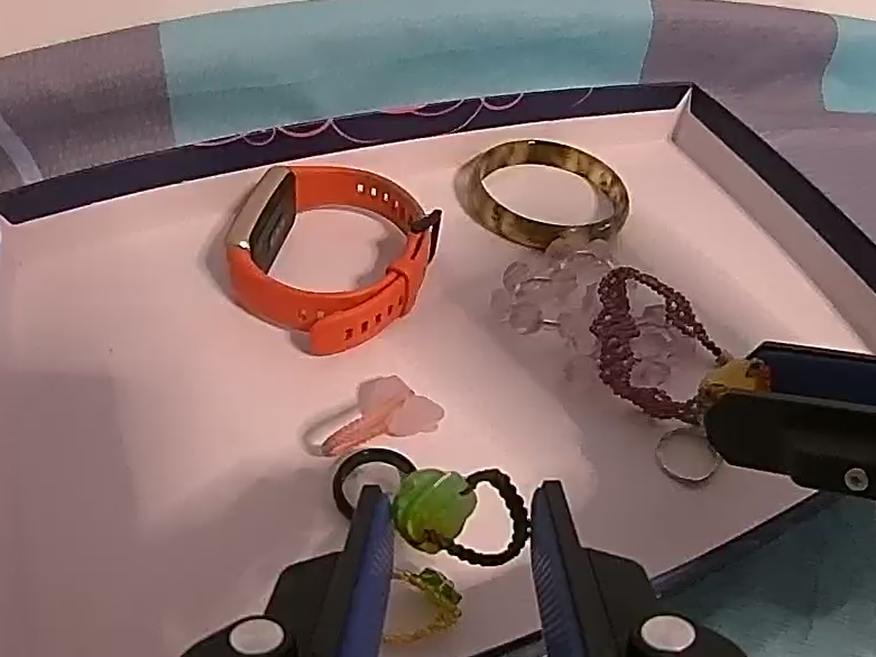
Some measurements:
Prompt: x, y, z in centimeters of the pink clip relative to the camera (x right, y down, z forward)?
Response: (-1.7, 2.1, 18.2)

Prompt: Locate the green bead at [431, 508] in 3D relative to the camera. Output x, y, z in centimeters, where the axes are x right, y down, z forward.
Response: (-0.5, 3.2, 11.9)

